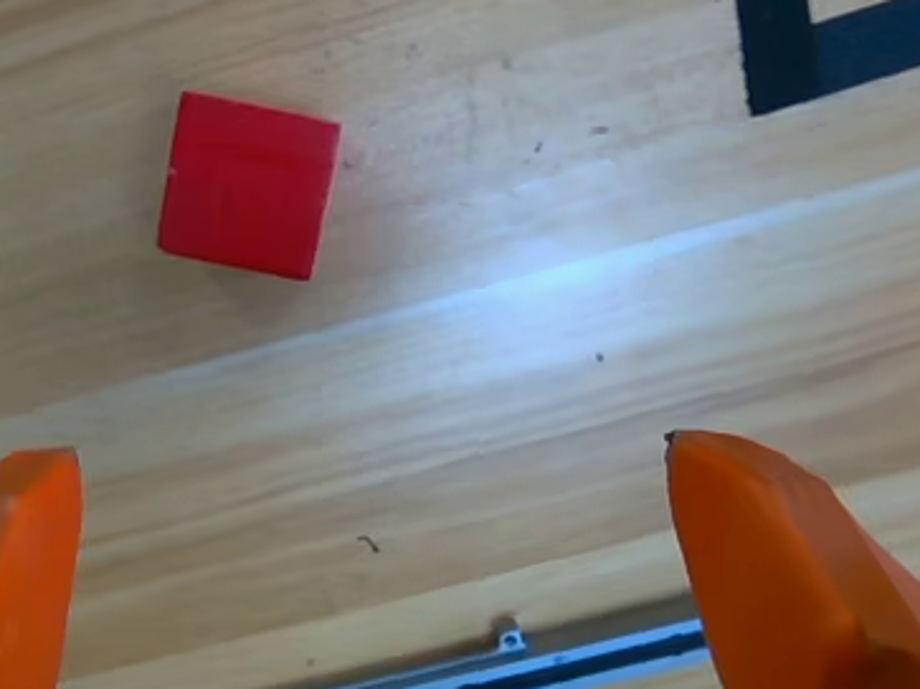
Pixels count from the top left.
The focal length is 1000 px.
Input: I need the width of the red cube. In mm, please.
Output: ~39 millimeters
